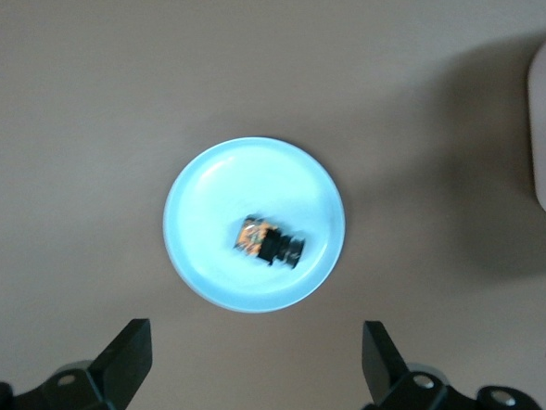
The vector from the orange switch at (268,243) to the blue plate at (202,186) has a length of 91mm.
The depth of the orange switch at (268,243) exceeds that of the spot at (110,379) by 243mm.
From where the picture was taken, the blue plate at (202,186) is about 376mm away.
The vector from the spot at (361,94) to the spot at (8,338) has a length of 480mm.
